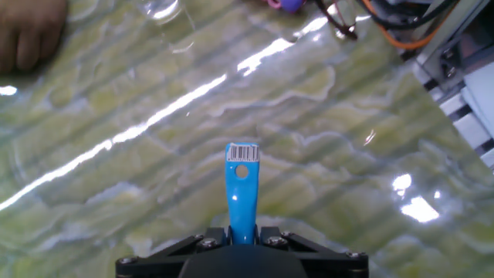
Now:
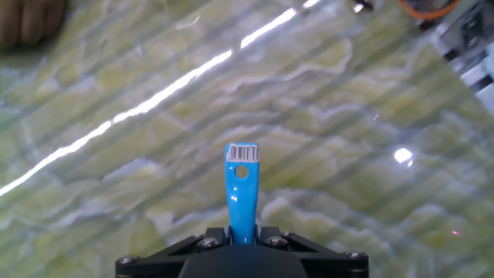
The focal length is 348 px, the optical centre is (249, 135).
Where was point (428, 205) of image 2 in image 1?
[405, 236]
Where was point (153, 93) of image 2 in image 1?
[142, 115]
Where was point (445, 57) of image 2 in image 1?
[425, 86]
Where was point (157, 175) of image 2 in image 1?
[139, 199]
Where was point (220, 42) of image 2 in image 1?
[210, 67]
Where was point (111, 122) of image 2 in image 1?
[99, 144]
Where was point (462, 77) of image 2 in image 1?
[441, 106]
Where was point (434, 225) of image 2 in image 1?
[412, 254]
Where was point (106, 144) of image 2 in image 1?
[93, 165]
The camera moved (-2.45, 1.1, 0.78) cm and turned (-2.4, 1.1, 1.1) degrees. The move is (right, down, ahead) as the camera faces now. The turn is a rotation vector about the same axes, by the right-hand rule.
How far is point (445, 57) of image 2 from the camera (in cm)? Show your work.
Same point in image 1: (425, 86)
Lens distortion: small
Without the rotation = (425, 86) rotated by (2.4, -1.1, -1.1) degrees = (417, 68)
Parallax in x = 417 − 445 = -28 px
Pixels from centre = 417 − 249 = 168 px
Depth = (focal length × move right − pixels from centre × move ahead) / parallax = (348 × (-2.45) − 168 × 0.78) / (-28) = (-852.6 − 131.04) / (-28) = -983.64 / (-28) = 35.1 cm
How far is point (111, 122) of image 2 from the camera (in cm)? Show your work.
Same point in image 1: (99, 144)
Lens distortion: small
Without the rotation = (99, 144) rotated by (2.4, -1.1, -1.1) degrees = (91, 132)
Parallax in x = 91 − 111 = -20 px
Pixels from centre = 91 − 249 = -158 px
Depth = (focal length × move right − pixels from centre × move ahead) / parallax = (348 × (-2.45) − (-158) × 0.78) / (-20) = (-852.6 − (-123.24)) / (-20) = -729.36 / (-20) = 36.5 cm
